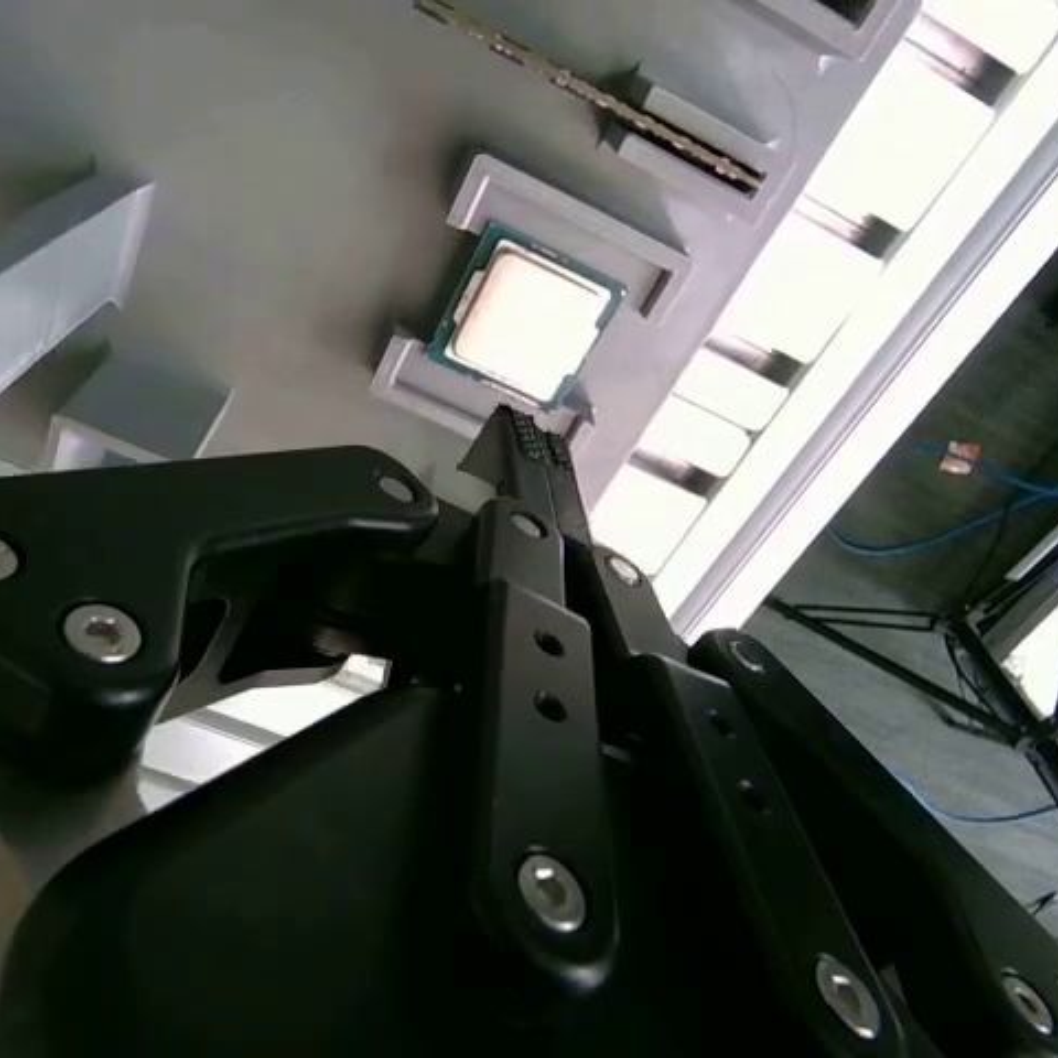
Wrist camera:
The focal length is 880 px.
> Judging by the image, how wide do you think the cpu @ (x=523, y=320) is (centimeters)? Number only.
3.6
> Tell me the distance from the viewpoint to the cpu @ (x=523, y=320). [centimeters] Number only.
21.3
